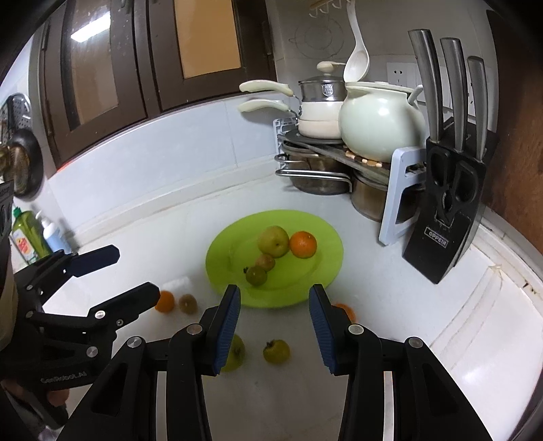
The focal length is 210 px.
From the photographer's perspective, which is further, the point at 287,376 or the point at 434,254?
the point at 434,254

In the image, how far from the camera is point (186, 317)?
0.263m

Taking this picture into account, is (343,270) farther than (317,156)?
No

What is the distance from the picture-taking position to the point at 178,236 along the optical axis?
1.391 feet

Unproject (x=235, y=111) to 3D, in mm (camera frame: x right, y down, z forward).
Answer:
(-107, -325, 483)

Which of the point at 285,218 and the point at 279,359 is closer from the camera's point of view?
the point at 279,359

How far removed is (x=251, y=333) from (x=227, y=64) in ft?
2.182

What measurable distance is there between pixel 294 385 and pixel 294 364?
27 millimetres

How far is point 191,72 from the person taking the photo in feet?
1.404

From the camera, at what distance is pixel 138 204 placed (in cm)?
49.7

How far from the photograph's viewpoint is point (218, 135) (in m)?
0.504

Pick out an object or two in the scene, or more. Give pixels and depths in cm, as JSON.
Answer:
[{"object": "green fruit", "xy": [277, 351], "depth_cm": 19.5}]

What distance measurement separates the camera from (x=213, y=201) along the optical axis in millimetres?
530

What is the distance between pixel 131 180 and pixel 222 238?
0.351 meters

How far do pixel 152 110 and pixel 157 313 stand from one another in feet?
1.714

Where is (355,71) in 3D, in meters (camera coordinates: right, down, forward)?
(0.162, -0.326, 0.306)

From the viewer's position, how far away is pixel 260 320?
254 millimetres

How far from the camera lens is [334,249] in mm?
317
